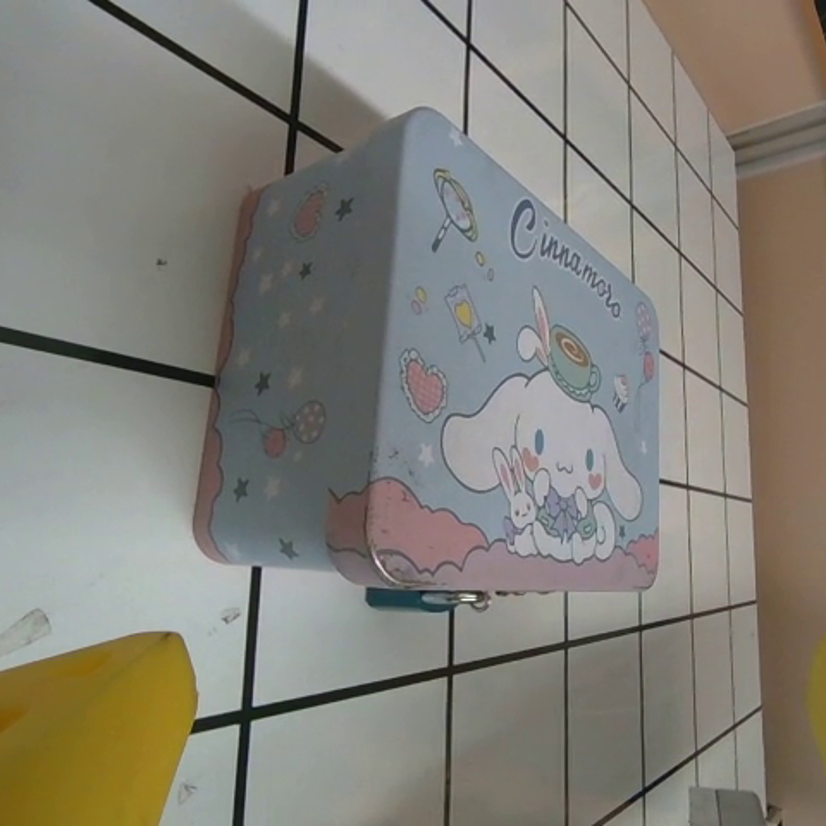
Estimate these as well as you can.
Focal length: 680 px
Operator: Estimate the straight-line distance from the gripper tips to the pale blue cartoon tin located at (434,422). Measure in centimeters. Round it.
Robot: 9 cm
